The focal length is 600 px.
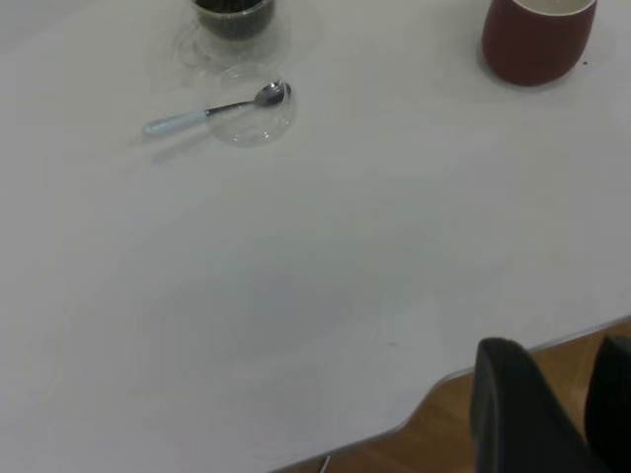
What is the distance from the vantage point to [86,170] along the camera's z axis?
574 millimetres

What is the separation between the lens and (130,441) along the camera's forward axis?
462 millimetres

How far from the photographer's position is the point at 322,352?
1.579 ft

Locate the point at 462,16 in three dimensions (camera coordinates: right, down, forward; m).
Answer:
(0.151, -0.226, 0.625)

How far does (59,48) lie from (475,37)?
42.8 centimetres

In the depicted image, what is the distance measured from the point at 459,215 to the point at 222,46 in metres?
0.291

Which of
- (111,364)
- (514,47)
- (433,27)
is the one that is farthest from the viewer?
(433,27)

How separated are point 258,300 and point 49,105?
30.3 cm

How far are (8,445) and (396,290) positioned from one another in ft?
1.064

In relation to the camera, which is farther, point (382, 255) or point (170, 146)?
point (170, 146)

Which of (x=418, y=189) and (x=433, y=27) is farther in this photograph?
(x=433, y=27)

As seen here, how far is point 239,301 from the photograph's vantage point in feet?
1.659

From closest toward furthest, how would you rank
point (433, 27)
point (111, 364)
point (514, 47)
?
point (111, 364), point (514, 47), point (433, 27)

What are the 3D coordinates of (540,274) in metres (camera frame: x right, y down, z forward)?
(0.185, 0.031, 0.497)

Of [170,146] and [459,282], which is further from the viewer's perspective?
[170,146]

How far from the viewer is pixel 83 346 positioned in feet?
1.634

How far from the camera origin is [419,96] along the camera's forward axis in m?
0.585

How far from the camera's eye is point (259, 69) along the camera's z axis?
2.009 ft

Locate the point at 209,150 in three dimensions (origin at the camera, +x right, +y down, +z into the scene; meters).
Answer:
(-0.100, -0.081, 0.575)

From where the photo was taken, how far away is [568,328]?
1.563 ft

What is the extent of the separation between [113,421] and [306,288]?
181 mm

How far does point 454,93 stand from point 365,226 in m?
0.167

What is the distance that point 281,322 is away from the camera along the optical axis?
0.495 meters
